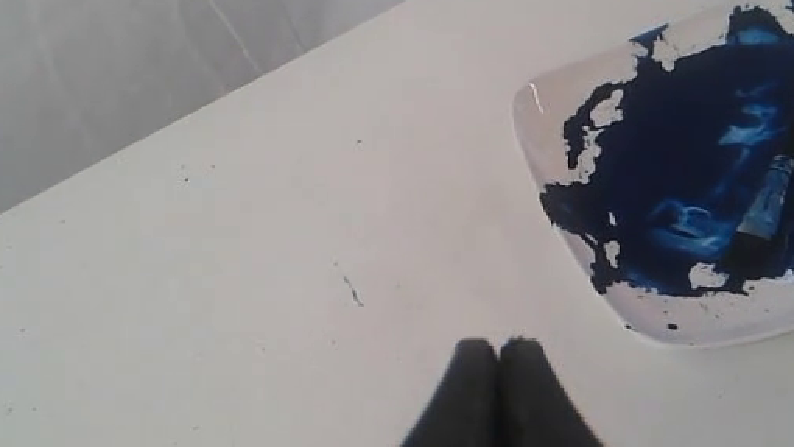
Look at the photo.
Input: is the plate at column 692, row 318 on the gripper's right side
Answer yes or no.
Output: Yes
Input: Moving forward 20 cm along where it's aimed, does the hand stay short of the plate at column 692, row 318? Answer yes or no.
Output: Yes
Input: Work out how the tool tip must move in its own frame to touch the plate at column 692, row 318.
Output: Right by 10.1 cm, down by 12.3 cm, forward by 23.9 cm
